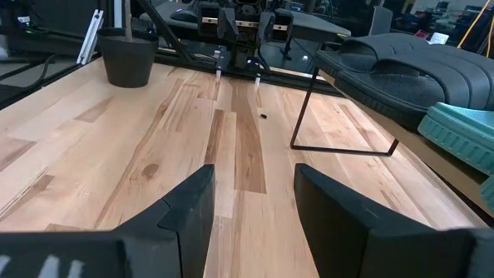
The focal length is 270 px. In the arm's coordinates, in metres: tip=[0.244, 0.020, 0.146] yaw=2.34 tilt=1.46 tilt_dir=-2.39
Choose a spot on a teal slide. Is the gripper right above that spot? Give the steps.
Teal slide: at (457, 127)
Where the gripper would land: below the picture
Offset right in the picture ≈ 0.136 m
Offset up in the picture ≈ 0.066 m
Picture right, in the arm's axes = (cos(yaw), sin(yaw)) = (cos(2.34), sin(2.34)) = (-0.696, 0.718)
Picture up, in the arm's axes = (-sin(yaw), cos(yaw)) = (-0.718, -0.696)
Move = offset right × picture right + offset up × picture up = 0.136 × (-0.696, 0.718) + 0.066 × (-0.718, -0.696) = (-0.142, 0.052) m
Goal = tip + move = (0.244, 0.020) + (-0.142, 0.052) = (0.102, 0.072) m
Length of the move = √((-0.142)² + 0.052²) = 0.151 m
Lined up (within 0.02 m)? 0.151 ≥ 0.02, so no
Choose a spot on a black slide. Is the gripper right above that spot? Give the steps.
Black slide: at (362, 50)
Where the gripper would land: below the picture
Offset right in the picture ≈ 0.147 m
Offset up in the picture ≈ 0.256 m
Picture right, in the arm's axes = (cos(yaw), sin(yaw)) = (cos(2.34), sin(2.34)) = (-0.696, 0.718)
Picture up, in the arm's axes = (-sin(yaw), cos(yaw)) = (-0.718, -0.696)
Move = offset right × picture right + offset up × picture up = 0.147 × (-0.696, 0.718) + 0.256 × (-0.718, -0.696) = (-0.286, -0.073) m
Goal = tip + move = (0.244, 0.020) + (-0.286, -0.073) = (-0.042, -0.053) m
Length of the move = √((-0.286)² + (-0.073)²) = 0.295 m
Lined up (within 0.02 m)? 0.295 ≥ 0.02, so no
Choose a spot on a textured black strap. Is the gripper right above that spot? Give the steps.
Textured black strap: at (398, 64)
Where the gripper would land: below the picture
Offset right in the picture ≈ 0.146 m
Offset up in the picture ≈ 0.171 m
Picture right, in the arm's axes = (cos(yaw), sin(yaw)) = (cos(2.34), sin(2.34)) = (-0.696, 0.718)
Picture up, in the arm's axes = (-sin(yaw), cos(yaw)) = (-0.718, -0.696)
Move = offset right × picture right + offset up × picture up = 0.146 × (-0.696, 0.718) + 0.171 × (-0.718, -0.696) = (-0.224, -0.014) m
Goal = tip + move = (0.244, 0.020) + (-0.224, -0.014) = (0.020, 0.006) m
Length of the move = √((-0.224)² + (-0.014)²) = 0.224 m
Lined up (within 0.02 m)? 0.224 ≥ 0.02, so no
